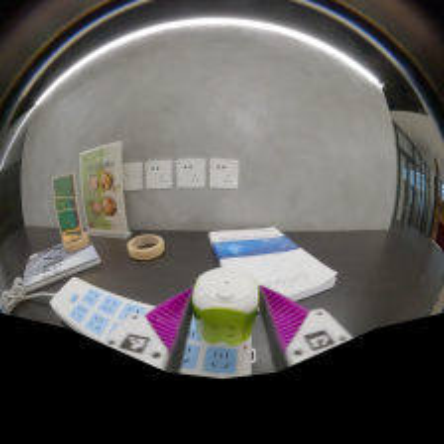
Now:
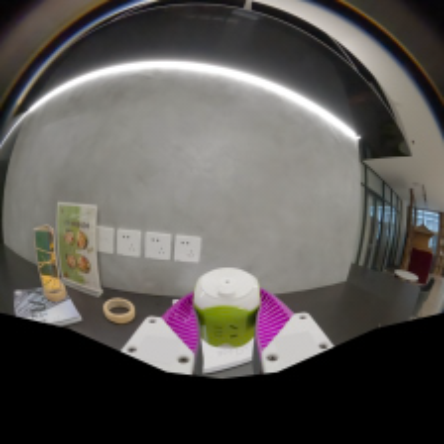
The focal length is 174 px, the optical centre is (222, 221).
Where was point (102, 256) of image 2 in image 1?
[129, 195]
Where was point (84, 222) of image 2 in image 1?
[108, 162]
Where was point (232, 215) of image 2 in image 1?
[270, 136]
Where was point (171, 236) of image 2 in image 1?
[205, 161]
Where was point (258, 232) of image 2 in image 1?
[299, 157]
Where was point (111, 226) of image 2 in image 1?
[139, 161]
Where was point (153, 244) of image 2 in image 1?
[186, 172]
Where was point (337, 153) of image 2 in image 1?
[365, 93]
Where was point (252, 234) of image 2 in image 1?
[293, 158]
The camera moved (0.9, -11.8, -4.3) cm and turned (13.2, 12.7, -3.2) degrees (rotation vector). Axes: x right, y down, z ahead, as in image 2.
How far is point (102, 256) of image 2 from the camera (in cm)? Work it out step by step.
Match in image 1: (129, 195)
Lens distortion: too large to triangulate
Depth by eye ≈ 49.3 cm
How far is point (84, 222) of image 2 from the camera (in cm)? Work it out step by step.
Match in image 1: (108, 162)
Lens distortion: too large to triangulate
Depth by eye ≈ 42.2 cm
